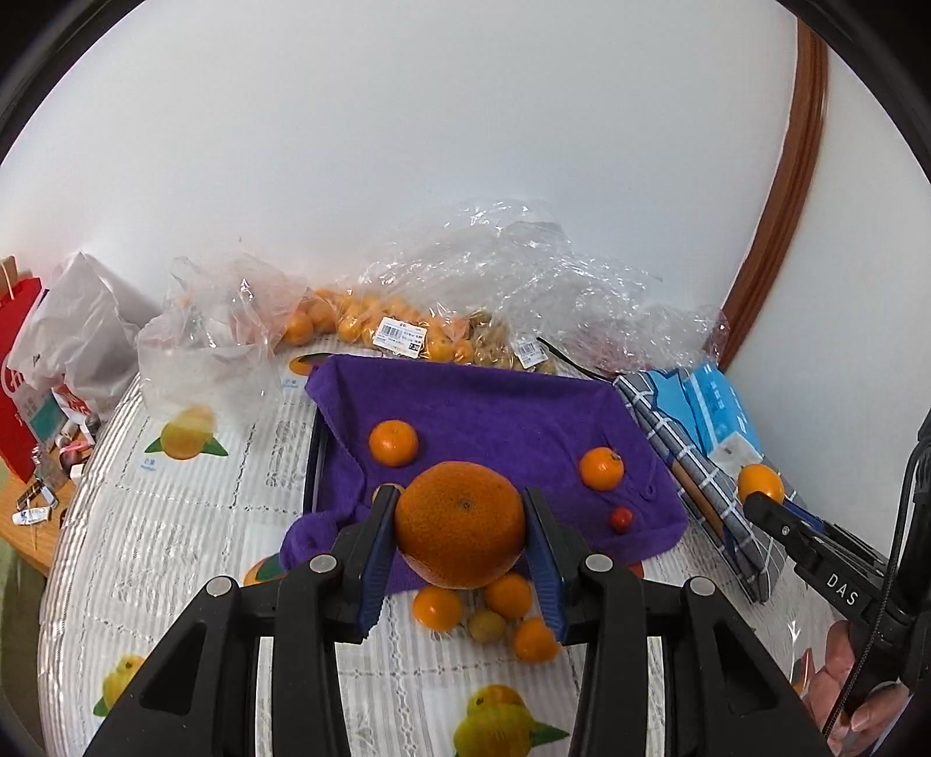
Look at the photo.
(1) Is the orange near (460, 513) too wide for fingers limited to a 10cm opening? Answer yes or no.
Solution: no
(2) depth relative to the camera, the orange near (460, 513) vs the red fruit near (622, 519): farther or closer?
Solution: closer
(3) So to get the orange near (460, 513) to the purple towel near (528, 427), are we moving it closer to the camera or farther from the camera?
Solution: farther
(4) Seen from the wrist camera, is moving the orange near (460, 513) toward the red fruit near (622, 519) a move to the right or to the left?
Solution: right
